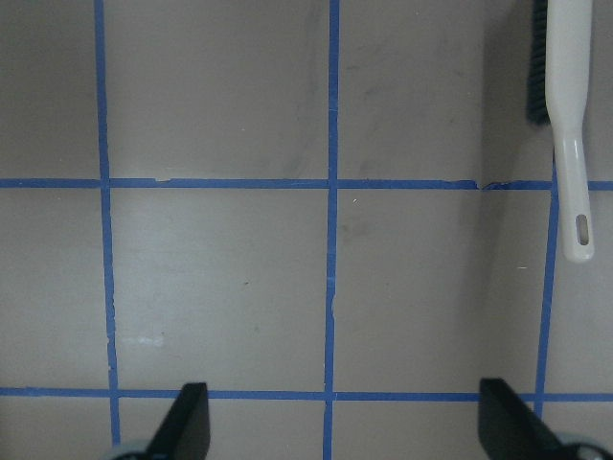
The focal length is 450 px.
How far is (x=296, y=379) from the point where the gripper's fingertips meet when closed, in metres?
0.356

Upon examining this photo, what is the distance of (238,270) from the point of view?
483 mm

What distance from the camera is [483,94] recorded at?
45.7 centimetres

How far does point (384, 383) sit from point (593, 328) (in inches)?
9.36

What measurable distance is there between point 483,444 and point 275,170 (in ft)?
1.192

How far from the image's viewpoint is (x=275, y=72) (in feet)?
1.494

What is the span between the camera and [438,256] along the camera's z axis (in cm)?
47.9

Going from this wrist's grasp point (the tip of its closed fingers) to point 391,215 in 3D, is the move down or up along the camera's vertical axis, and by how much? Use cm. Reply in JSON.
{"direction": "up", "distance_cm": 7.5}

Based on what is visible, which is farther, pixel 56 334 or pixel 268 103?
pixel 56 334

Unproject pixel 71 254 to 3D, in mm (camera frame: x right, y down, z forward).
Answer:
(-257, 25, 482)

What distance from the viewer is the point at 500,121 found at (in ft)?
1.510

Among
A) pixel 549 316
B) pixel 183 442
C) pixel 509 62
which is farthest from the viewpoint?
pixel 549 316

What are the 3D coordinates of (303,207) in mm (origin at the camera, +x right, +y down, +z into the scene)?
(-5, -26, 474)

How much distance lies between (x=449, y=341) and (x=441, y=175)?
0.183m

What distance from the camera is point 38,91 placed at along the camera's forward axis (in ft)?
1.508

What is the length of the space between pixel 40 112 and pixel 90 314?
22.1 centimetres

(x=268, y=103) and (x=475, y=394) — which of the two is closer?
(x=268, y=103)

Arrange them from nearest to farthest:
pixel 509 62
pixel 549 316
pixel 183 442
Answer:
pixel 183 442
pixel 509 62
pixel 549 316

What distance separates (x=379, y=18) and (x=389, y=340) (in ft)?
1.111

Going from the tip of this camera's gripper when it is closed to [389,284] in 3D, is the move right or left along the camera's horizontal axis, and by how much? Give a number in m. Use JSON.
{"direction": "right", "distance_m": 0.076}

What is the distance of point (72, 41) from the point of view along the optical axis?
1.485ft

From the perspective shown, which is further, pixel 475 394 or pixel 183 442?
pixel 475 394

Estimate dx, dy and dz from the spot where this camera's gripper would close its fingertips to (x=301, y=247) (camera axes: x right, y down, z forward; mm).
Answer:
(-19, -40, 319)

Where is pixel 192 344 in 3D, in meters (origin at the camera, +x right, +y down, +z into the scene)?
(-0.129, 0.126, 0.495)

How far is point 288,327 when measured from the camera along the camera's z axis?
1.611 ft

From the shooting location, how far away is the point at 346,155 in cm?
46.6

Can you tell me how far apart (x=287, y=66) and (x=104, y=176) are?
224 millimetres
